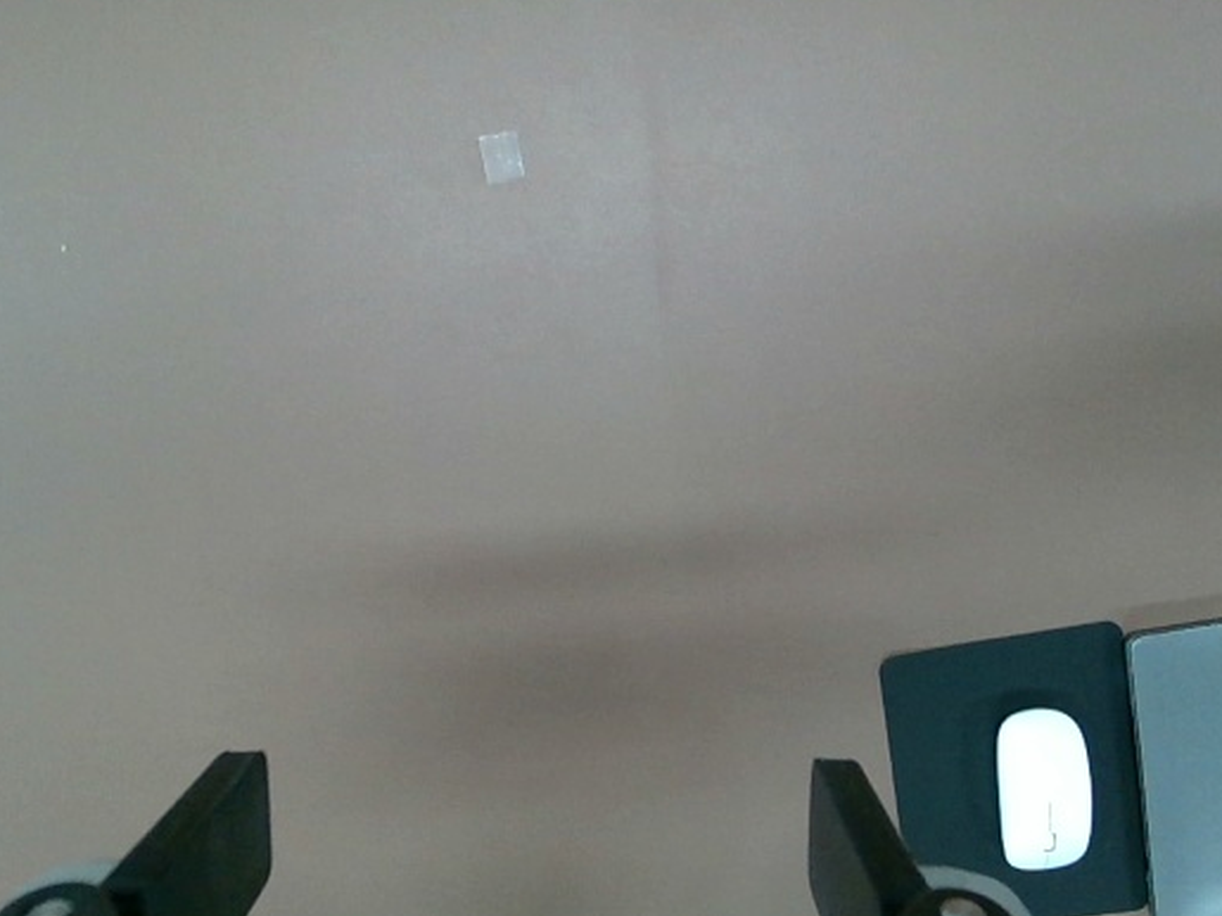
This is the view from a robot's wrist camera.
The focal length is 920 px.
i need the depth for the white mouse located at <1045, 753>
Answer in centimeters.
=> Approx. 60.1 cm.
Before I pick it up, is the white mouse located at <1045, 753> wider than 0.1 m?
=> No.
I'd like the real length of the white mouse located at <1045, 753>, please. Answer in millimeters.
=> Approx. 112 mm.
